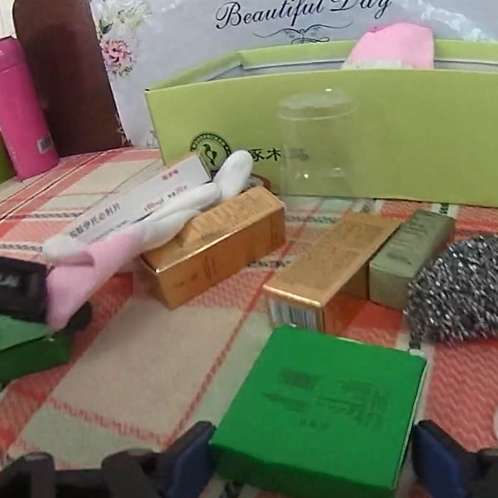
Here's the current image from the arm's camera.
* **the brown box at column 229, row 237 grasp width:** 3.8 cm
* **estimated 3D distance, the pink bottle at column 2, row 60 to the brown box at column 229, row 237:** 46.6 cm
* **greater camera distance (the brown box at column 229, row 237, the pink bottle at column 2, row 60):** the pink bottle
